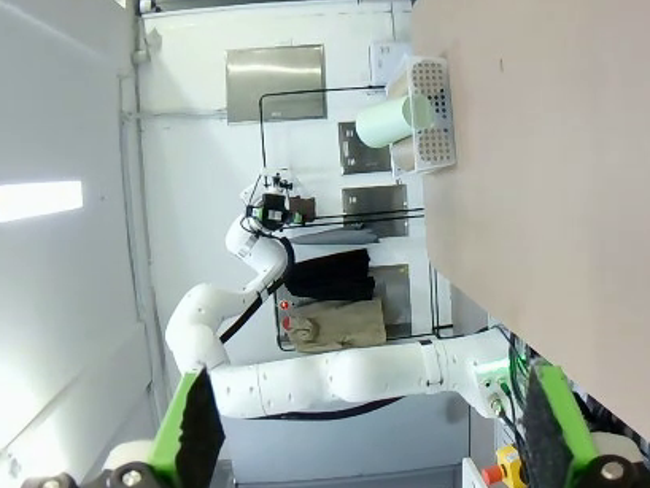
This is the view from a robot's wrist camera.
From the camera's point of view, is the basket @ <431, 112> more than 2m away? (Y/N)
N.
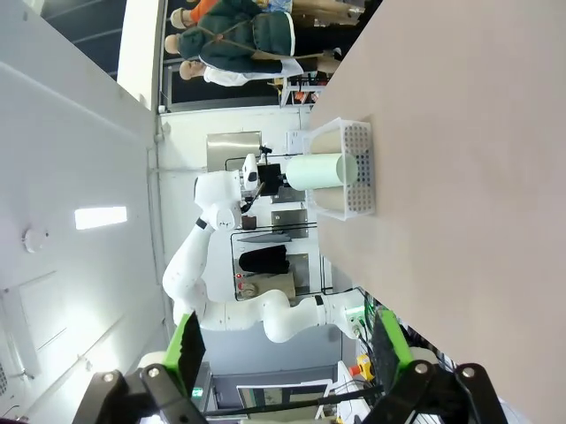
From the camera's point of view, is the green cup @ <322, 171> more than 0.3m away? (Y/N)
Y.
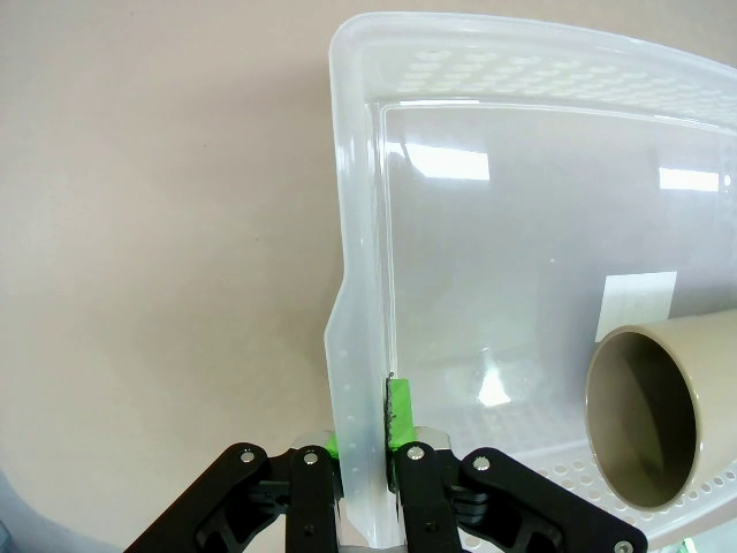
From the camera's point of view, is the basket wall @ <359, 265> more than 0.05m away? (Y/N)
Y.
